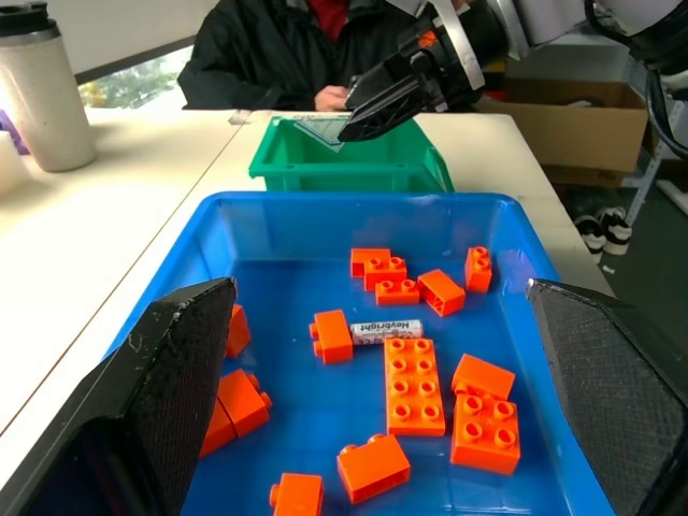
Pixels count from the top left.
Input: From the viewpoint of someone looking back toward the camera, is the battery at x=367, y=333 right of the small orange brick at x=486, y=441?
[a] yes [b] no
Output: a
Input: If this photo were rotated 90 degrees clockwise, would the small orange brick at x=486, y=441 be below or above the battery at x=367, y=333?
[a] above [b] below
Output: b
